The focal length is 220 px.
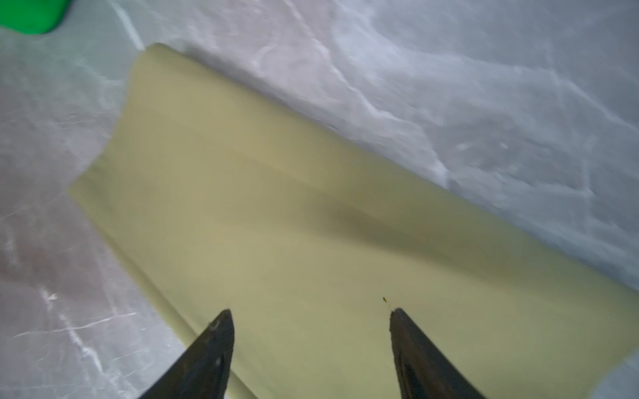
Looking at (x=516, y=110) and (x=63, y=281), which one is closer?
(x=516, y=110)

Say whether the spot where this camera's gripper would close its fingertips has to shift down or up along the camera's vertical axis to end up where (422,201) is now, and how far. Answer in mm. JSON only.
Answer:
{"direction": "up", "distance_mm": 45}

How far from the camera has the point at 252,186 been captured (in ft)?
0.629

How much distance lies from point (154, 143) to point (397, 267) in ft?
0.768

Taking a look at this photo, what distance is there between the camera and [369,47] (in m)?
0.186

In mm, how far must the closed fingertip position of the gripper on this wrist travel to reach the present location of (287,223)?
99

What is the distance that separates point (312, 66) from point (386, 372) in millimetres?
241

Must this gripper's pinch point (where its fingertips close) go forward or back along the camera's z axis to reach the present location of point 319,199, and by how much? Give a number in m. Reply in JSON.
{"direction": "forward", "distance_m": 0.092}

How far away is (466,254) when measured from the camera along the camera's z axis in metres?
0.164

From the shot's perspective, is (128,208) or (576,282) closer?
(576,282)

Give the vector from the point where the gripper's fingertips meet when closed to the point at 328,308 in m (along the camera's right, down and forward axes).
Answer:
(0.015, 0.037, 0.087)

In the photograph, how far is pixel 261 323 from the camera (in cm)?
18.8

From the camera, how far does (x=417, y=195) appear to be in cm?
17.3

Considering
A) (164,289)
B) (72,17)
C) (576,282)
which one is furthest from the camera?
(72,17)

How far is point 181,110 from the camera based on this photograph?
0.201 m

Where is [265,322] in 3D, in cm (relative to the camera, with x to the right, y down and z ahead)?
(-3.9, 10.2, 18.8)

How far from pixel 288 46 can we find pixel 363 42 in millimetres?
65

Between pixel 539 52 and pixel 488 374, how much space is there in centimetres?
22.5

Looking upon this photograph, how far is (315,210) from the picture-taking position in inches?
7.32

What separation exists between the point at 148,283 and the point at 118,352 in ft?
0.227

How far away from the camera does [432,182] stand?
17.5cm

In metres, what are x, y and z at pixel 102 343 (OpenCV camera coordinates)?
(-0.195, 0.131, 0.208)

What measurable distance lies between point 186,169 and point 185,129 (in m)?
0.033

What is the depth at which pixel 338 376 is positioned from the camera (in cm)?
17.9

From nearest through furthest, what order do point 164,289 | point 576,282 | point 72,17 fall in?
point 576,282 < point 164,289 < point 72,17

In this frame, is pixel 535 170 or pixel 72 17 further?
pixel 72 17

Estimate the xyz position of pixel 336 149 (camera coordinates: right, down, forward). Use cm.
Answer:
(2.1, -3.4, 18.6)
